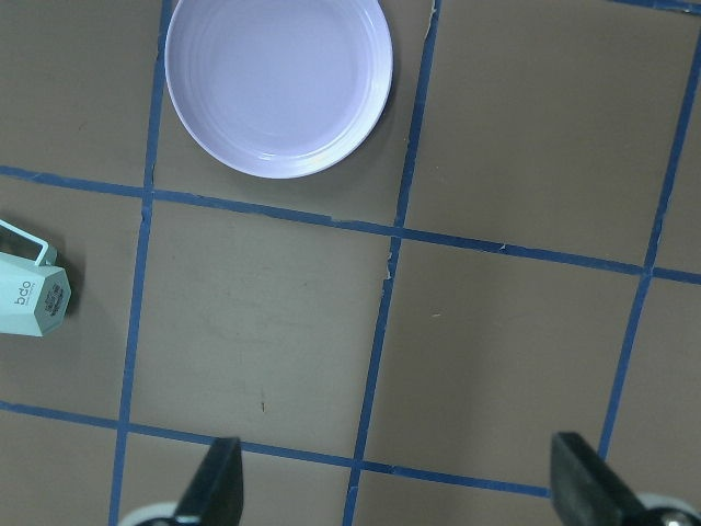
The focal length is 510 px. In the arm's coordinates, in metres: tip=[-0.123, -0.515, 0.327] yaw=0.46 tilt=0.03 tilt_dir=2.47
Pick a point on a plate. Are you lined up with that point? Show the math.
Plate: at (278, 82)
Where the gripper would land: (373, 294)
Error right in the picture ≈ -0.084 m
Error up in the picture ≈ 0.200 m
Picture right, in the arm's axes = (cos(yaw), sin(yaw)) = (cos(0.46), sin(0.46)) = (0.896, 0.444)
Picture up, in the arm's axes = (-sin(yaw), cos(yaw)) = (-0.444, 0.896)
Move = error right × picture right + error up × picture up = -0.084 × (0.896, 0.444) + 0.200 × (-0.444, 0.896) = (-0.164, 0.142) m
New position = tip + move = (-0.123, -0.515) + (-0.164, 0.142) = (-0.287, -0.373) m
Distance to move = √((-0.164)² + 0.142²) = 0.217 m
Lined up (within 0.02 m)? 0.217 ≥ 0.02, so no
